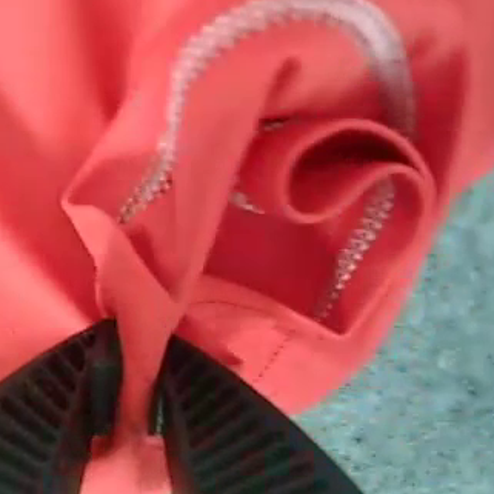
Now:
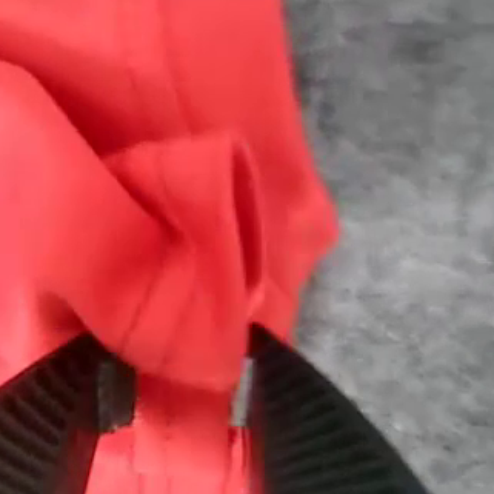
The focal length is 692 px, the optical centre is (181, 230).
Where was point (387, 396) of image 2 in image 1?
[443, 333]
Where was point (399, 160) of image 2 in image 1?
out of view
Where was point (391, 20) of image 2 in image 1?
out of view
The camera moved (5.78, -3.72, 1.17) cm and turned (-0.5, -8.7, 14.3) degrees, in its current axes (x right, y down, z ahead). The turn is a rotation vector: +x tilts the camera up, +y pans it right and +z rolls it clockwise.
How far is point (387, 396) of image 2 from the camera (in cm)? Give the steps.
Same point in image 1: (443, 333)
Lens distortion: small
Corrected for the turn = (443, 333) rotated by (0.5, 8.7, -14.3) degrees = (589, 248)
Shift in x = 589 − 387 = 202 px
Pixels from centre = 589 − 181 = 408 px
Depth = (focal length × move right − pixels from centre × move ahead) / shift = (692 × 5.78 − 408 × 1.17) / 202 = (3999.76 − 477.36) / 202 = 3522.4 / 202 = 17.4 cm
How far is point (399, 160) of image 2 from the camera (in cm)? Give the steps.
Same point in image 1: out of view, so can't triangulate
Depth ≈ 13.8 cm
